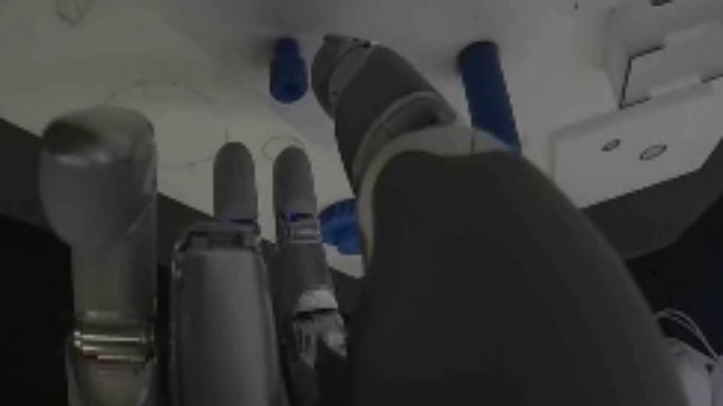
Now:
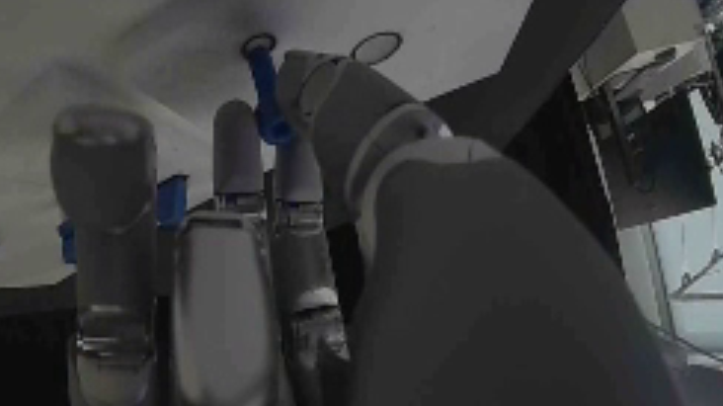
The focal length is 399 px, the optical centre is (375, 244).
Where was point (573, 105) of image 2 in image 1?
out of view
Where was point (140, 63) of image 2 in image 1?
[563, 145]
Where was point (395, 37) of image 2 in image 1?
[662, 149]
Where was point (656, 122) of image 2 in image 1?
out of view
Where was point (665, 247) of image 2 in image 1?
out of view
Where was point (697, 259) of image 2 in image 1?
out of view
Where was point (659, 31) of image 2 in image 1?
out of view
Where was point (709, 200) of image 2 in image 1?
out of view
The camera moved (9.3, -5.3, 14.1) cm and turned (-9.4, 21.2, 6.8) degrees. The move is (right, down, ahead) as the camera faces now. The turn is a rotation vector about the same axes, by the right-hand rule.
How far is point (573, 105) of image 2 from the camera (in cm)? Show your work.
In image 1: out of view, so can't triangulate
Depth: about 146.9 cm
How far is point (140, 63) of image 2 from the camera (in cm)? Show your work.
In image 1: (563, 145)
Lens distortion: too large to triangulate
Depth: about 10.7 cm
